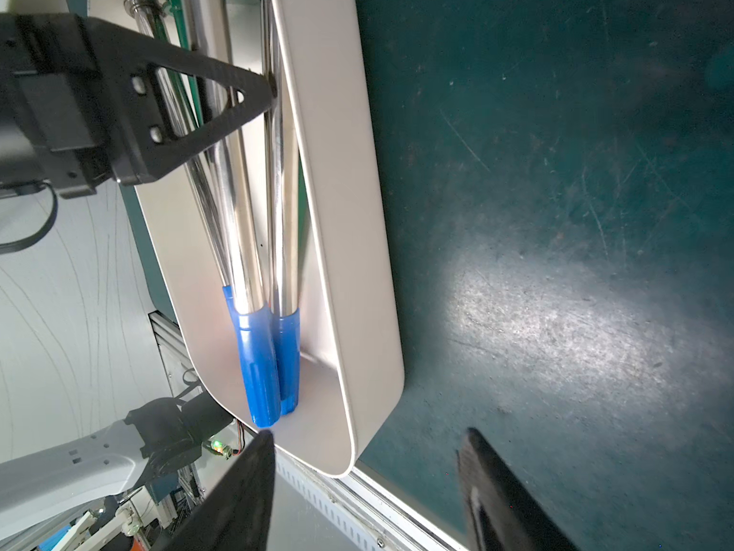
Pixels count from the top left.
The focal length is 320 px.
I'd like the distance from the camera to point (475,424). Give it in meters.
approximately 0.245 meters
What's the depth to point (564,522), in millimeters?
approximately 224 millimeters
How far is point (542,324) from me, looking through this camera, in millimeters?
approximately 193 millimeters
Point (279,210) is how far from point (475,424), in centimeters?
approximately 20.6 centimeters
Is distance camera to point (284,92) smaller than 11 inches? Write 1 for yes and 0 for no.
1
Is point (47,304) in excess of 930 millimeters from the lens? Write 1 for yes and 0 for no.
0
